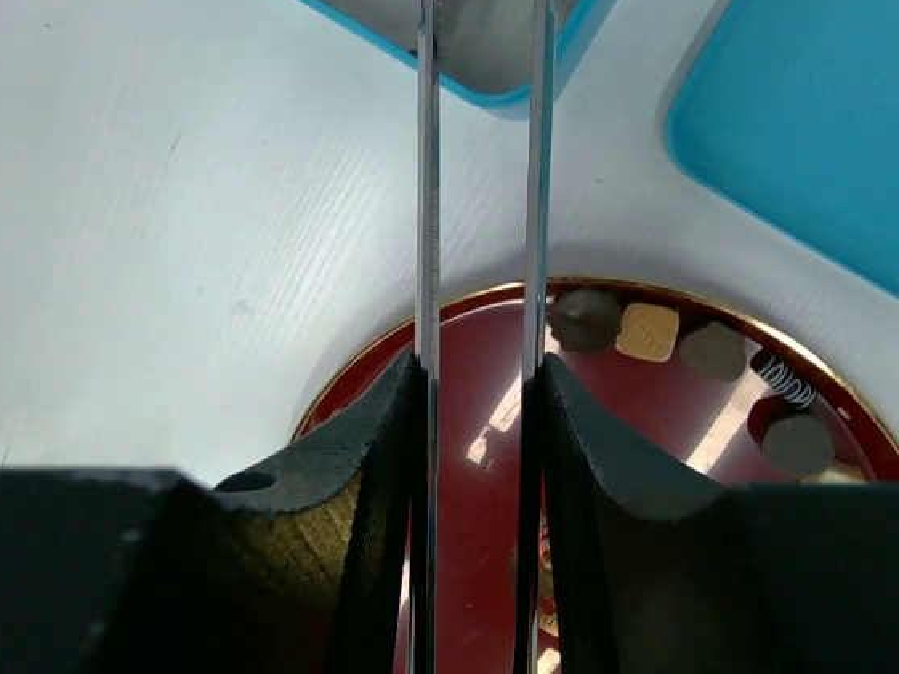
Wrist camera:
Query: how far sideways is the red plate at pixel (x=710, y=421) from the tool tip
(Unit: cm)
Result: right: 9.8 cm
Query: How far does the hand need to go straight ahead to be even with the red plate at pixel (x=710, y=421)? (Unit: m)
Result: approximately 0.049 m
